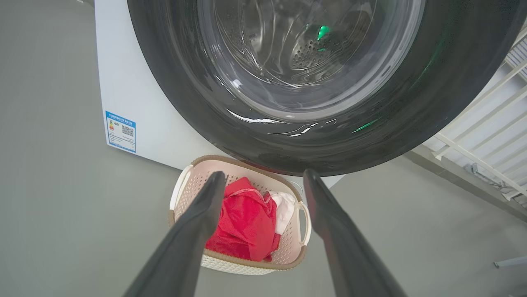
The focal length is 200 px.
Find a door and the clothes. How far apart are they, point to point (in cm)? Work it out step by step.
Door: pixel (197, 111), depth ≈ 38.0 cm
Clothes: pixel (243, 222), depth ≈ 41.9 cm
Gap across the image ≈ 24.0 cm
Depth gap = 41.9 − 38.0 = 3.9 cm
Total distance = √(gap across the image² + depth gap²) = √(24.0² + 3.9²) = 24.3 cm
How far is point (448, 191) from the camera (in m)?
1.279
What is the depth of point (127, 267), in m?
0.392
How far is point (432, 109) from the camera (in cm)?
28.4
